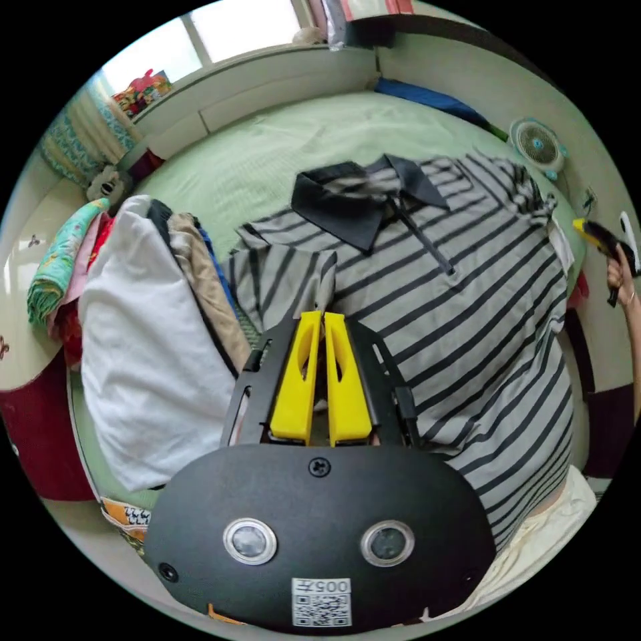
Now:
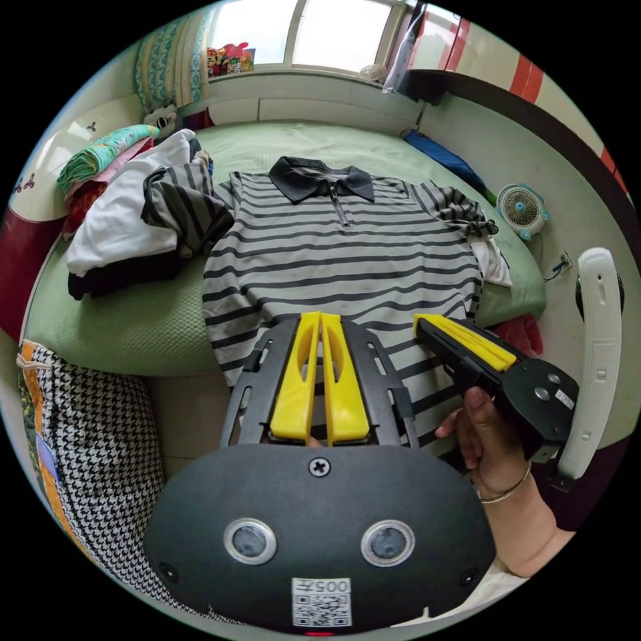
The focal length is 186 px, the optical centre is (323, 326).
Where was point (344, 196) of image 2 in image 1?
[416, 213]
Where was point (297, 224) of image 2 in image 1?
[396, 296]
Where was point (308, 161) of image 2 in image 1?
[337, 169]
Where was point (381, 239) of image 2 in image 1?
[490, 277]
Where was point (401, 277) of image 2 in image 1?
[521, 328]
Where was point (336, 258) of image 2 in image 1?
[468, 340]
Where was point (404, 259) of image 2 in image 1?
[518, 298]
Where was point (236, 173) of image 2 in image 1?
[247, 228]
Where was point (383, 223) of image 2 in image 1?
[477, 244]
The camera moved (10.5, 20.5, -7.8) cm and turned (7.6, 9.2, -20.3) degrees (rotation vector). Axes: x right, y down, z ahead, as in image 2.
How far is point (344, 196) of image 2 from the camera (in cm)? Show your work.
Match in image 1: (416, 213)
Lens distortion: too large to triangulate
Estimated depth ≈ 36.6 cm
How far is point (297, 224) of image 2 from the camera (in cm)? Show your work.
Match in image 1: (396, 296)
Lens distortion: too large to triangulate
Estimated depth ≈ 31.1 cm
